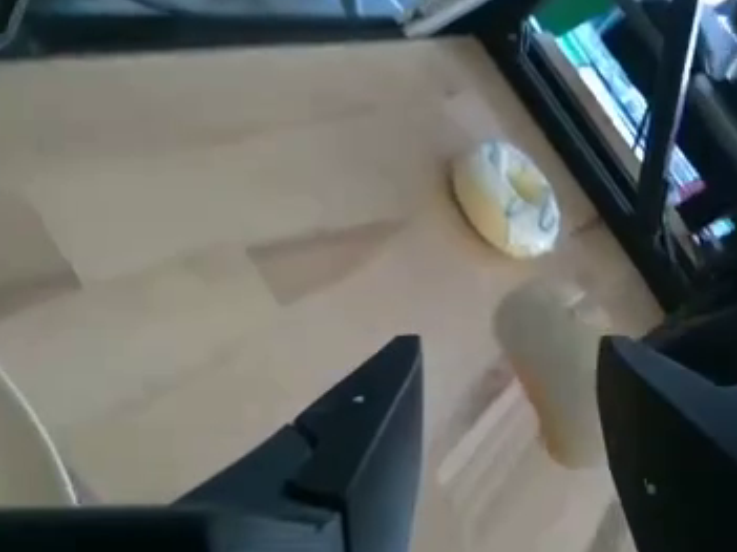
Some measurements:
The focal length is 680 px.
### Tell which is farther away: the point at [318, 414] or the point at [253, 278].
The point at [253, 278].

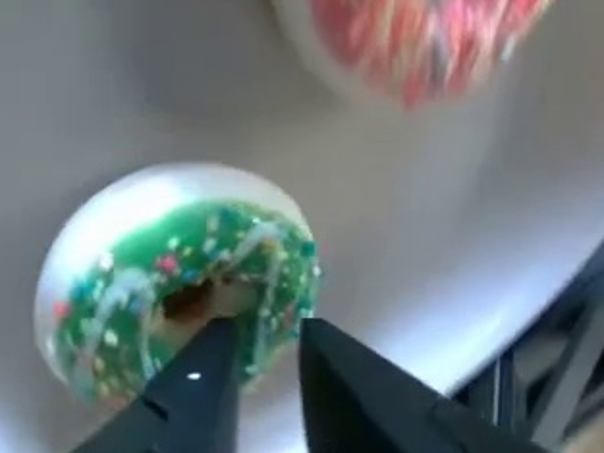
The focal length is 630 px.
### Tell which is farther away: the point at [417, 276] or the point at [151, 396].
The point at [417, 276].

